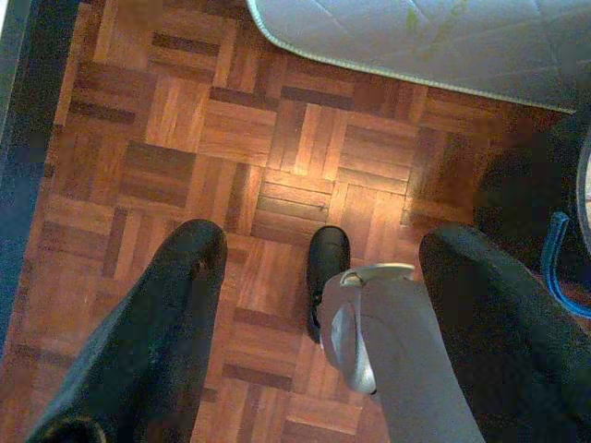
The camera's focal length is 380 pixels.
Q1. Distance of the spot at pixel (423, 171) relative to the parquet floor at (184, 137), in cm? Roughly is fine.
A1. Around 42 cm.

Q2. From the camera, how far is the parquet floor at (184, 137), in cm? Roughly is fine.
A2. Estimated at 66 cm.

Q3. What is the depth value of the spot at pixel (295, 386), in cm? Roughly is fine.
A3. 65 cm.

Q4. what is distance of the spot at pixel (423, 171) to the camera
[cm] Roughly is fine.
A4. 64 cm or so.

Q5. please estimate depth for the spot at pixel (532, 330)
[cm] Roughly is fine.
A5. 6 cm, roughly.

Q6. How much distance separates the camera from the spot at pixel (328, 233), in cm? Roughly is fine.
A6. Looks like 63 cm.

Q7. What distance is the spot at pixel (566, 180) from the camera at, in cm? Roughly is fine.
A7. 37 cm from the camera.

